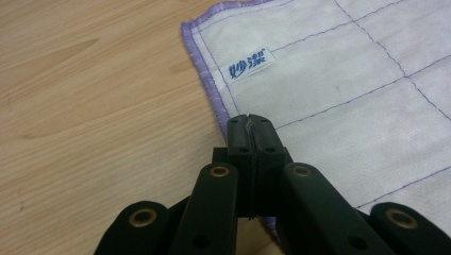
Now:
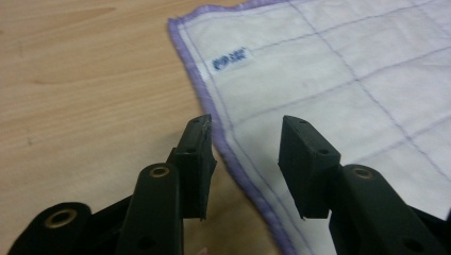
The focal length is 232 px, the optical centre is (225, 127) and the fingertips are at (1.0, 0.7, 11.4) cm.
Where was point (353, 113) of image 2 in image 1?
[401, 121]
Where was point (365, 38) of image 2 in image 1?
[418, 21]
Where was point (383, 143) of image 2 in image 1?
[444, 160]
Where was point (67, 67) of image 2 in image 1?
[54, 115]
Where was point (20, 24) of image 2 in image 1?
[8, 75]
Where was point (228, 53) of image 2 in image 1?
[245, 57]
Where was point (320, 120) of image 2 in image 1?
[358, 132]
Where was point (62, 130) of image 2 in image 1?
[52, 189]
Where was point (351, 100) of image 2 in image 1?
[398, 104]
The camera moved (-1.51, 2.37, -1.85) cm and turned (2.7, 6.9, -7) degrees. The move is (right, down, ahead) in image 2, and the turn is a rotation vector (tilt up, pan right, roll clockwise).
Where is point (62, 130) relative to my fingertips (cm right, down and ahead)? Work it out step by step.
Same point in image 1: (52, 189)
Lens distortion: small
Corrected for the turn = (52, 189) rotated by (-2.7, -6.9, 7) degrees = (-7, 182)
Disparity in x = -7 − 62 = -69 px
Pixels from centre = -7 − 225 = -232 px
Depth = (focal length × move right − pixels from centre × move ahead) / disparity = (232 × (-1.51) − (-232) × (-1.85)) / (-69) = (-350.32 − 429.2) / (-69) = -779.52 / (-69) = 11.3 cm
Right of the camera ≈ -8.1 cm
Down from the camera ≈ 0.1 cm
Offset = (right, down, depth) − fingertips = (-8.1, 0.1, 11.3) − (1.0, 0.7, 11.4) = (-9.1, -0.6, -0.1) cm
Would closing now pinch that exact spot? no
